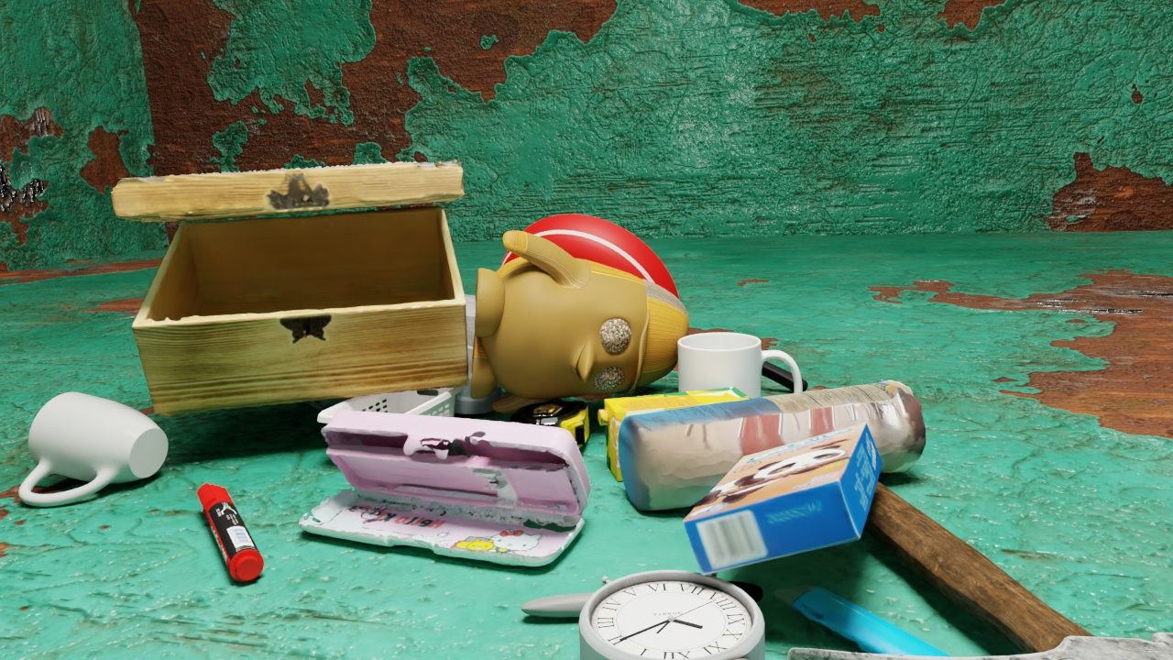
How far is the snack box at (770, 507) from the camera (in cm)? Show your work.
Edges: (683, 522), (881, 467)
Physical size ≈ 12.0 cm
Size in pixels = √((881 - 683)² + (522 - 467)²) = 205 px
Focal length ≈ 840 px
Depth = focal length × physical size / size in pixels = 840 × 12.0 / 205 = 49.2 cm
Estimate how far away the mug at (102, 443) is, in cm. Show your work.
Edges: (28, 448), (168, 448)
Physical size ≈ 11.8 cm
Size in pixels = 168 - 28 = 140 px
Depth = focal length × physical size / size in pixels = 840 × 11.8 / 140 = 70.8 cm
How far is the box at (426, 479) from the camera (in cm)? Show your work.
Edges: (325, 452), (589, 486)
Physical size ≈ 18.7 cm
Size in pixels = √((589 - 325)² + (486 - 452)²) = 266 px
Depth = focal length × physical size / size in pixels = 840 × 18.7 / 266 = 59.1 cm
